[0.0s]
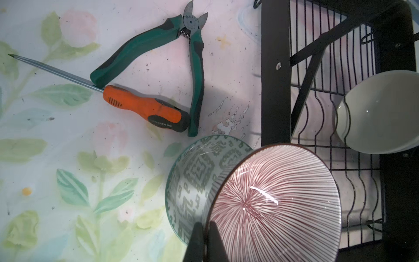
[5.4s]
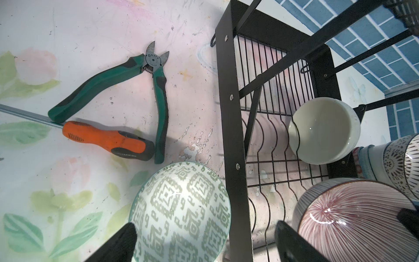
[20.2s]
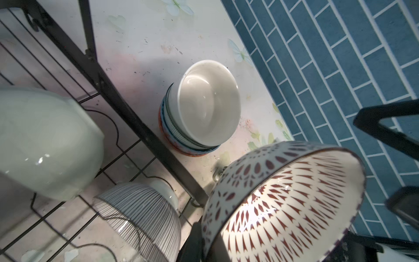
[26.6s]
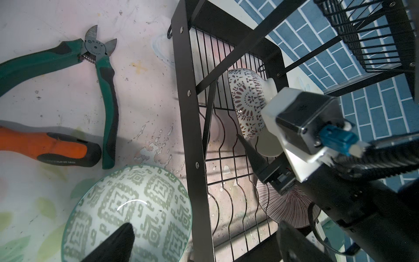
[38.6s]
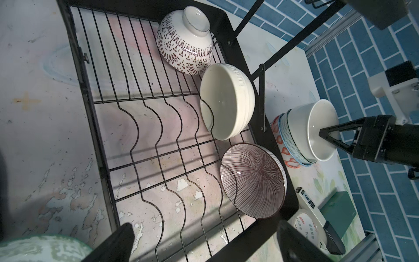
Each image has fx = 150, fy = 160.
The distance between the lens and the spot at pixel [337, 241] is three hundred twenty-one millimetres.
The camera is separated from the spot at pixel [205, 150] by two hundred eighty-four millimetres.
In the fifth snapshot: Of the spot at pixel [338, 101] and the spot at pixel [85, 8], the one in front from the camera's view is the spot at pixel [85, 8].
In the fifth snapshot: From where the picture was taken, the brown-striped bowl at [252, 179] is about two hundred sixty-seven millimetres away.
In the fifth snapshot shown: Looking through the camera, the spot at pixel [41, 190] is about one hundred seventy-four millimetres away.
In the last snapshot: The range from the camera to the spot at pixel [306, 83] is five hundred seventy-eight millimetres.
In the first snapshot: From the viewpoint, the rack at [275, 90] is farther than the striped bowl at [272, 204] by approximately forty-four millimetres.
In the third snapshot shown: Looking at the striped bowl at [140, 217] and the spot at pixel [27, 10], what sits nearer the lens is the striped bowl at [140, 217].
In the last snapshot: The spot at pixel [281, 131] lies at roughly two hundred eighty-nine millimetres from the camera.
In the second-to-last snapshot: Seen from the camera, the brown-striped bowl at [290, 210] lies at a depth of three hundred two millimetres.
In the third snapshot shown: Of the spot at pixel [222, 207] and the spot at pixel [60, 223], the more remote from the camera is the spot at pixel [60, 223].
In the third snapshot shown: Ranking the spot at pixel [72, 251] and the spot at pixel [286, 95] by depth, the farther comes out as the spot at pixel [286, 95].
